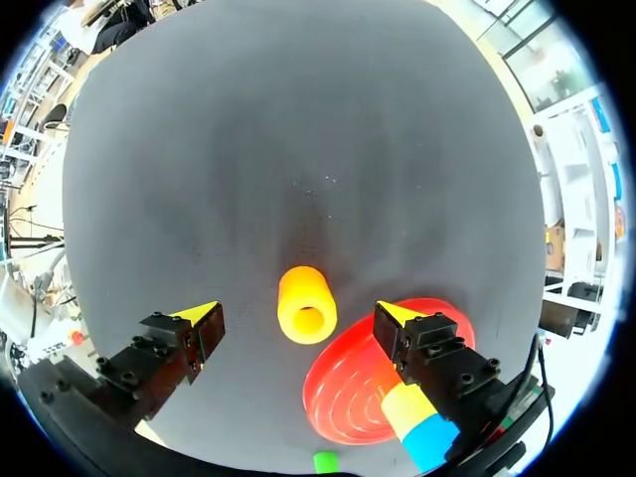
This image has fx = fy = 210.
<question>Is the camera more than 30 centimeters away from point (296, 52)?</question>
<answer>no</answer>
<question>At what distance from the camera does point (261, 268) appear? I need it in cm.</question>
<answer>13.7 centimeters</answer>
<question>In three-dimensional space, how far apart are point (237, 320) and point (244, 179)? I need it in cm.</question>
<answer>10.0 centimeters</answer>
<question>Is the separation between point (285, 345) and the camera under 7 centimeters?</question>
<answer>no</answer>
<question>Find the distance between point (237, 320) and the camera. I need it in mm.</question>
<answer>137 millimeters</answer>
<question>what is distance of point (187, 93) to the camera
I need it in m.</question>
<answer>0.131 meters</answer>
